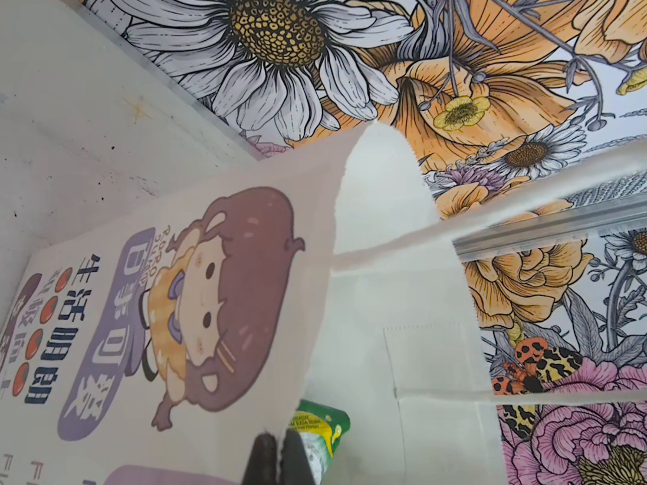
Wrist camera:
<question>Estimate the camera's range to pixel (499, 339).
a. 75.8 centimeters b. 137.4 centimeters</question>
<answer>a.</answer>
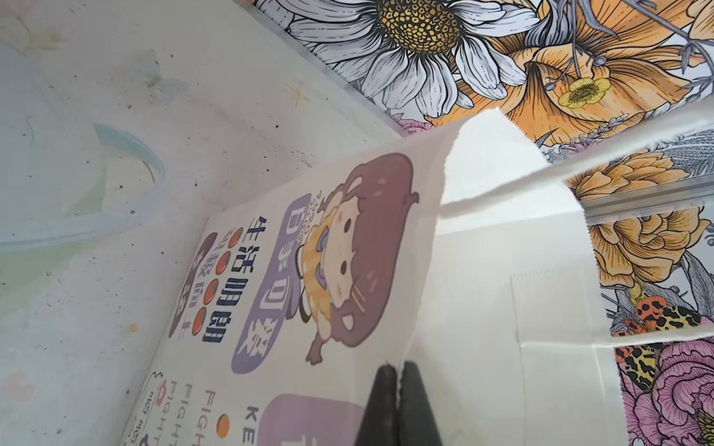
<question>Estimate the camera's range to pixel (115, 375).
a. 27.3 centimeters b. 39.7 centimeters</question>
<answer>a.</answer>
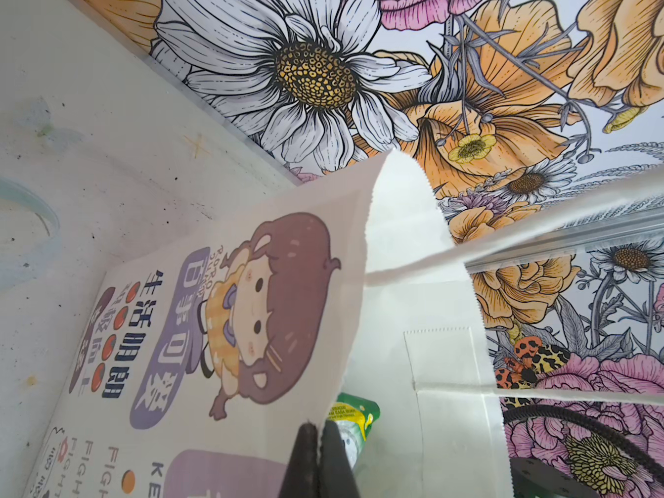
<question>Estimate the camera's range to pixel (413, 375).
a. 15.6 centimeters b. 39.8 centimeters c. 63.6 centimeters d. 24.9 centimeters</question>
<answer>d.</answer>
